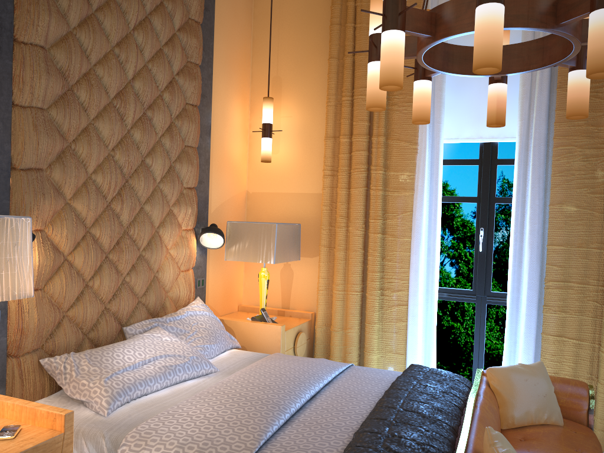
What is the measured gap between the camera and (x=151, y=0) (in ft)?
10.5

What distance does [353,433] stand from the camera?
2.23 metres

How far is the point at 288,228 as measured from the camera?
400 cm

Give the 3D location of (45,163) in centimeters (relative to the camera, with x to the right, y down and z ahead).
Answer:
(-125, -36, 255)

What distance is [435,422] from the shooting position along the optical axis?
7.50ft

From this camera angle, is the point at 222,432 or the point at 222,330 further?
the point at 222,330

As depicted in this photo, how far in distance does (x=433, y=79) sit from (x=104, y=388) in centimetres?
309

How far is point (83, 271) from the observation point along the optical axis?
9.23ft

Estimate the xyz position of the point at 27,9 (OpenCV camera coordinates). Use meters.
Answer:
(-1.27, -1.05, 2.41)

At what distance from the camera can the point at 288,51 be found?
14.7ft

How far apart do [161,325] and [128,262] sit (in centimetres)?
46

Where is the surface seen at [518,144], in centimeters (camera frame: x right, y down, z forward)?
(155, -67, 373)

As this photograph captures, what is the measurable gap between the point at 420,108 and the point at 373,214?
1.58m

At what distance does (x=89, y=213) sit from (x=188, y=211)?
907mm

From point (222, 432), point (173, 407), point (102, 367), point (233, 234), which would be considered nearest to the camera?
point (222, 432)

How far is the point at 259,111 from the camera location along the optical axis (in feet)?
15.1

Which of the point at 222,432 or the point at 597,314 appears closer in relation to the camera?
the point at 222,432

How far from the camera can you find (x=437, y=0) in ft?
12.9

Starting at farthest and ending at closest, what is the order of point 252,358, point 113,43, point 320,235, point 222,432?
point 320,235 → point 252,358 → point 113,43 → point 222,432

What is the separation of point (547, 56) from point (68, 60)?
7.41 ft

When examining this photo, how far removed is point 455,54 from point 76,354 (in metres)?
2.33

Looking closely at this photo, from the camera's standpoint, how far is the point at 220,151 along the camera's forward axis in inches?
166

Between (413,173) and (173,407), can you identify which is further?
(413,173)
